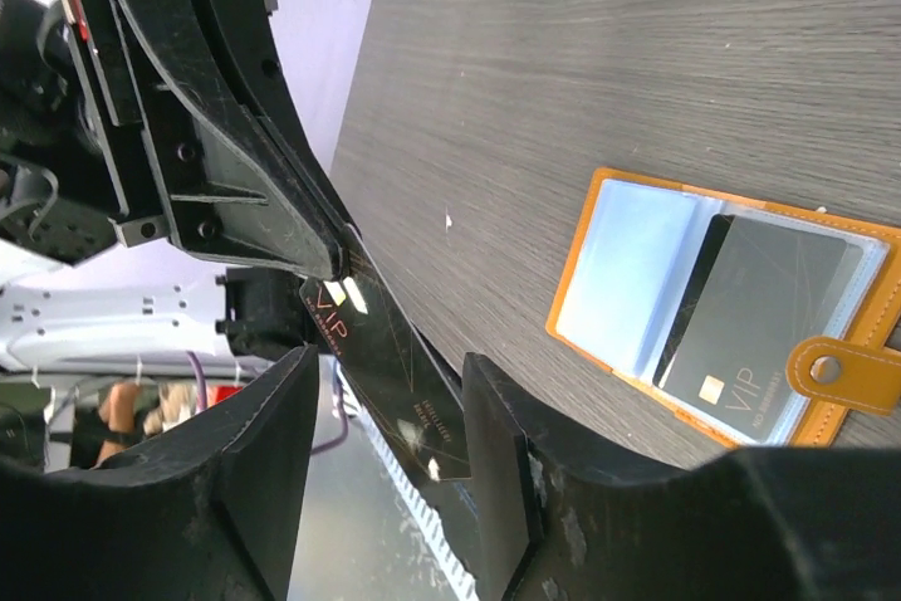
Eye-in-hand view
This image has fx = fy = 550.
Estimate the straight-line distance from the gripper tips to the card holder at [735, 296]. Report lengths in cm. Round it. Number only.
17

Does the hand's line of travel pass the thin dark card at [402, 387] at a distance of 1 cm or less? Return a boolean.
False

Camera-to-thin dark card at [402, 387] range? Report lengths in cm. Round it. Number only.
17

